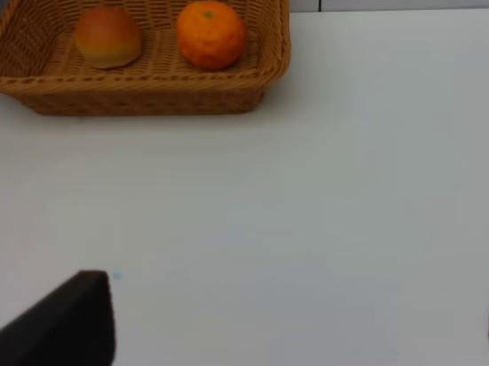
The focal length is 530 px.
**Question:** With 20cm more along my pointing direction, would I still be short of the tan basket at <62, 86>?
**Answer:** Yes

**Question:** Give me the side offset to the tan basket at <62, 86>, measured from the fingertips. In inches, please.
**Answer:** left 7.8

